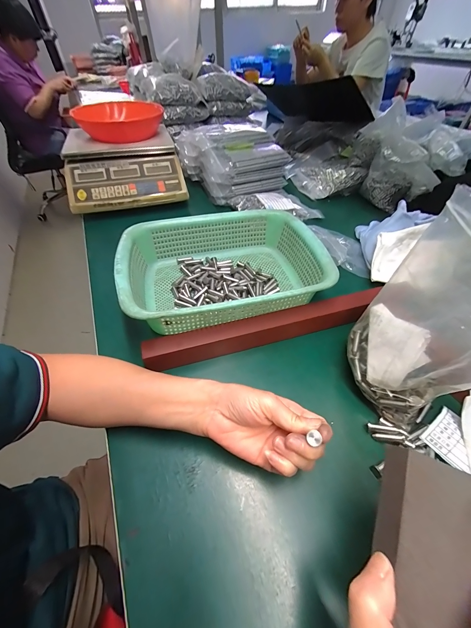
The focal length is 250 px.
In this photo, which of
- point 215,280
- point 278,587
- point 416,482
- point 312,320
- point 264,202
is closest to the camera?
point 416,482

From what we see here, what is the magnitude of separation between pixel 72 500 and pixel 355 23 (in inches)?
71.68

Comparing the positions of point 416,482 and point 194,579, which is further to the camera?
point 194,579

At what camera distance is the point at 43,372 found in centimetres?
25.4

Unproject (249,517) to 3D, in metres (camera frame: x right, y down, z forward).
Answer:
(0.013, 0.186, 0.230)

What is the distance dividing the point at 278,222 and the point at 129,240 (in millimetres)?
255

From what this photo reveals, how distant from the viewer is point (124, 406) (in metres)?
0.25

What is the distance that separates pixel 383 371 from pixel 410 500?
0.444 ft

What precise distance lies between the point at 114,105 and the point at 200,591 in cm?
94.4

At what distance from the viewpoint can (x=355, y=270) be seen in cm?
47.1

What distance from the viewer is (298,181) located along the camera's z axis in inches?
27.34

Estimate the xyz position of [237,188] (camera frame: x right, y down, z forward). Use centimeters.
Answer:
(0.5, -30.4, 61.0)

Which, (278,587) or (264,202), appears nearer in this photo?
(278,587)

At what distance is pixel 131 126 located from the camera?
561mm

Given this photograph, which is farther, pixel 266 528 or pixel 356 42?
pixel 356 42

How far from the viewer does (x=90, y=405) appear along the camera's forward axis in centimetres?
25.3

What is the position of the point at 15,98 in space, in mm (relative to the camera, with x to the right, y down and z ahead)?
(-1119, -1094, 1277)

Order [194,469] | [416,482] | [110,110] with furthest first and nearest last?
[110,110], [194,469], [416,482]

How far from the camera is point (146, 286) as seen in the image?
1.352 feet

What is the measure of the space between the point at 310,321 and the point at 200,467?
224 mm

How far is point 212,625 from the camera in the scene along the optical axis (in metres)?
0.19

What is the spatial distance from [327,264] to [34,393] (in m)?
0.38

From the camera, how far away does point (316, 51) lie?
105.6 centimetres
